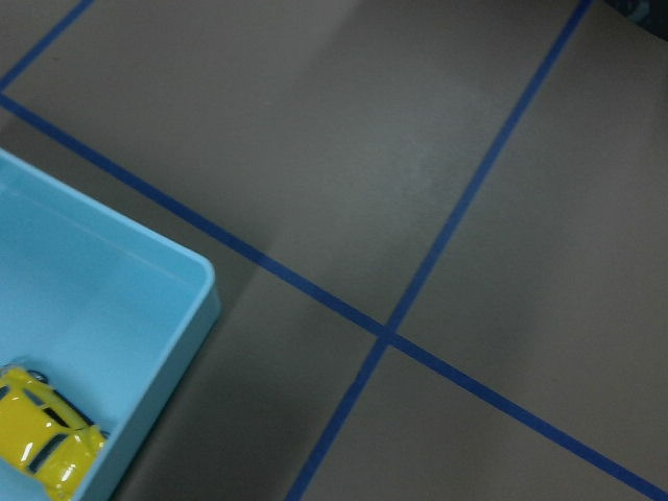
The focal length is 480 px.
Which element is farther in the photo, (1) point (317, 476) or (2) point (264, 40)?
(2) point (264, 40)

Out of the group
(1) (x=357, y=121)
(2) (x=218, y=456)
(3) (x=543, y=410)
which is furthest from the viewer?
(1) (x=357, y=121)

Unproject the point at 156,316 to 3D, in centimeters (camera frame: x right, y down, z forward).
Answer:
(-13.7, 5.2, 37.0)

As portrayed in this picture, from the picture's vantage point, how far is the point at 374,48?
44.0cm

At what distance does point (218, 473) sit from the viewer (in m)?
0.35

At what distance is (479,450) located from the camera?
36.7 cm

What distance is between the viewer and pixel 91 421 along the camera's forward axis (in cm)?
34.7

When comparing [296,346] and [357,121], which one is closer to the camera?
[296,346]

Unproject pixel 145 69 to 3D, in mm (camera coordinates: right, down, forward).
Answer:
(-164, -156, 419)

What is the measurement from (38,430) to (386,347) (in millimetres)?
252

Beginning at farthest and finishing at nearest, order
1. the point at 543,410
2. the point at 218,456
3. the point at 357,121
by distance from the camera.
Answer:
the point at 357,121 > the point at 543,410 > the point at 218,456

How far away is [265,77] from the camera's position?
1.398 feet

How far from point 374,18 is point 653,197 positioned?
29.9 cm

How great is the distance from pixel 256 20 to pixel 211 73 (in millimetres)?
67

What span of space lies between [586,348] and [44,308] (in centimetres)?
42.7

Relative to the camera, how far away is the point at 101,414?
0.35 metres

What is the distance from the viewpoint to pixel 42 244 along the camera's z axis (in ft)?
1.24

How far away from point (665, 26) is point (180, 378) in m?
0.54

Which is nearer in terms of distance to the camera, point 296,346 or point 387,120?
point 296,346

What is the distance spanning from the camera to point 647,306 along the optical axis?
401mm

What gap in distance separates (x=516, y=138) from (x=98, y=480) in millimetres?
413

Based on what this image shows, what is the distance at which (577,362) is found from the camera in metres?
0.39

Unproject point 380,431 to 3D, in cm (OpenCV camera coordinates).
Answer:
(3.5, 13.9, 36.6)
